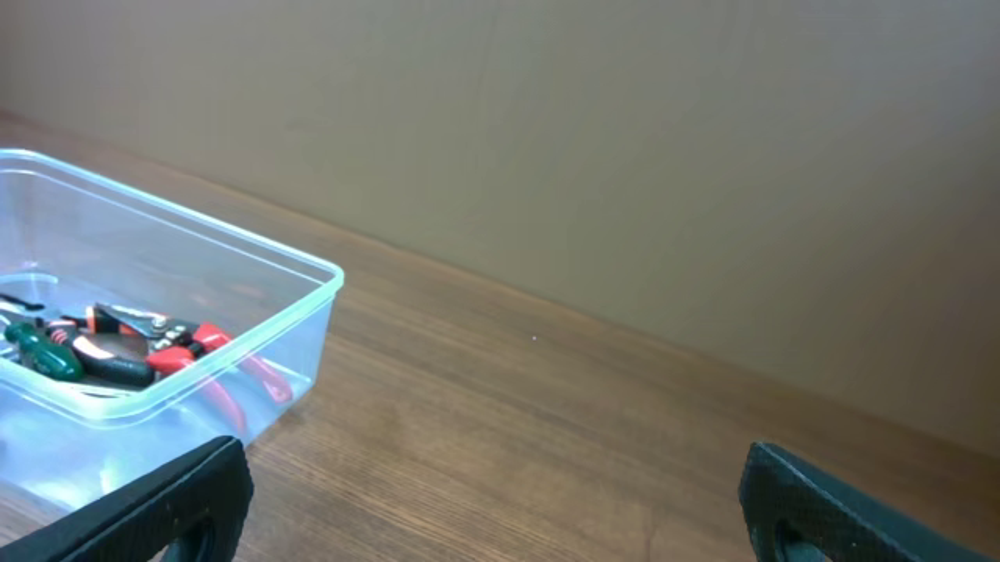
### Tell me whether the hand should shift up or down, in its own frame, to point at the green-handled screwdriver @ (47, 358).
down

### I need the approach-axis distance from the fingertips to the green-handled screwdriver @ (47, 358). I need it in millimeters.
197 millimeters

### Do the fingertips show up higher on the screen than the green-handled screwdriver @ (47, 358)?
no

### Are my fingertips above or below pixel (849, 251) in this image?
below

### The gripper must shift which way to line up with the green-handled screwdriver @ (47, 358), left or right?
left

